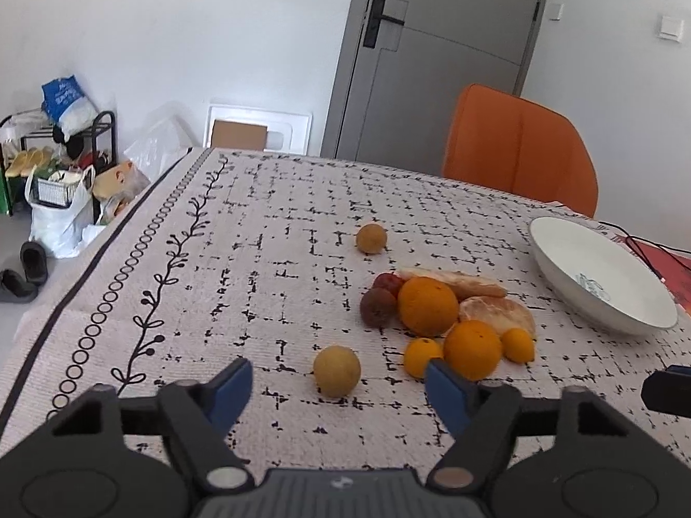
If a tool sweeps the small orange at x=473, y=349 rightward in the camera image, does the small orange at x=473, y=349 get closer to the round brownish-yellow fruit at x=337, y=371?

no

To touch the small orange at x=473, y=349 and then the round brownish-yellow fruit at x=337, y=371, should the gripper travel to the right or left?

left

